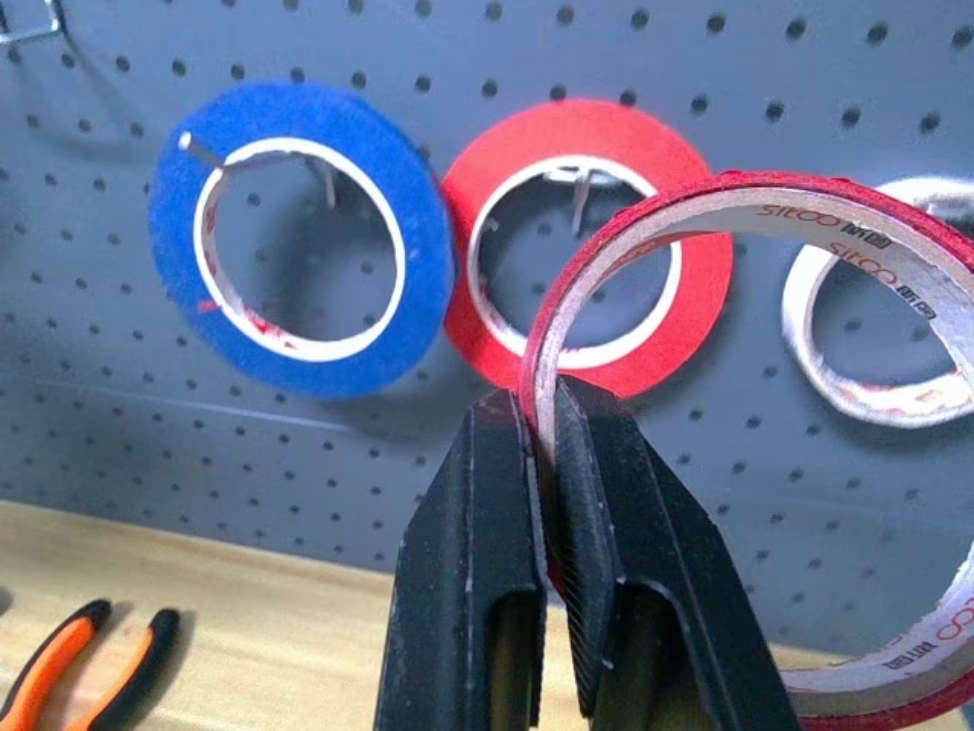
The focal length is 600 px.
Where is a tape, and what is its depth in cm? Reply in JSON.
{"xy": [259, 121], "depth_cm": 19.7}
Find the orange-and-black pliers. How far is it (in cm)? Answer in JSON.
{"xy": [124, 707], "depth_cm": 25.9}
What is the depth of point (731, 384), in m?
0.247
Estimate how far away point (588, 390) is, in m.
0.085
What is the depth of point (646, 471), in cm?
7.2
